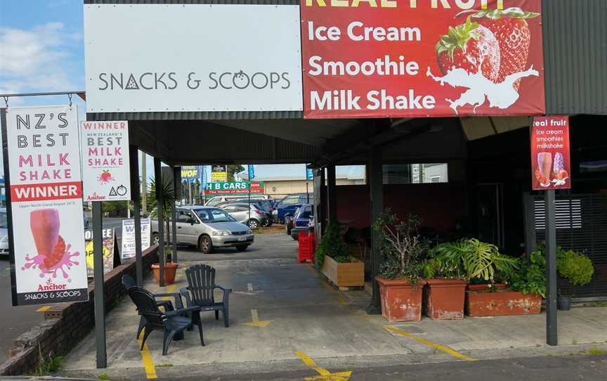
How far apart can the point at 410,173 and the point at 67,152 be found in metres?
11.5

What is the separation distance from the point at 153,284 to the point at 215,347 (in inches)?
239

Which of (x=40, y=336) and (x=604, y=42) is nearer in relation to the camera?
(x=40, y=336)

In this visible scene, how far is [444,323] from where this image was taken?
797 centimetres

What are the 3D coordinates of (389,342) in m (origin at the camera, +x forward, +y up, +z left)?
(7.04, -2.04, -1.15)

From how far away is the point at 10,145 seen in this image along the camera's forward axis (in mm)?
6086

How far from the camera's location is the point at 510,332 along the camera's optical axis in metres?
7.43

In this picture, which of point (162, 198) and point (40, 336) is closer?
point (40, 336)

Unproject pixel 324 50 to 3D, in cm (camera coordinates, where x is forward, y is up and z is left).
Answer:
(675, 180, -27)

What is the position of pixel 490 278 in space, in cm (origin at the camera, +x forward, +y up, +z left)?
(833, -140, -296)

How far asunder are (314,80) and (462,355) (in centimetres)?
391

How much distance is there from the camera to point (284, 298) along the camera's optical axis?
1020 cm

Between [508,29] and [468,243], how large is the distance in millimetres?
3373

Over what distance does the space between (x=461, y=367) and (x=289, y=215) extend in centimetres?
2636

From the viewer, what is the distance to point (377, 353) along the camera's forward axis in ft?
21.7

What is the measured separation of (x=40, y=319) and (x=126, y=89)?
5.06m

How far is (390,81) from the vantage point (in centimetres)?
684

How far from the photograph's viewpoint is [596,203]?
908 centimetres

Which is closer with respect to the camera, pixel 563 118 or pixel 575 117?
pixel 563 118

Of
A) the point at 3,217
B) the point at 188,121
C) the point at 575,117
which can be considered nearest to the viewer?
the point at 575,117

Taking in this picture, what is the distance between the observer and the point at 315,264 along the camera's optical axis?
13938 mm

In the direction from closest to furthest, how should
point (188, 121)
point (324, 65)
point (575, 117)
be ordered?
point (324, 65)
point (575, 117)
point (188, 121)

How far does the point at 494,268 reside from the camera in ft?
28.3
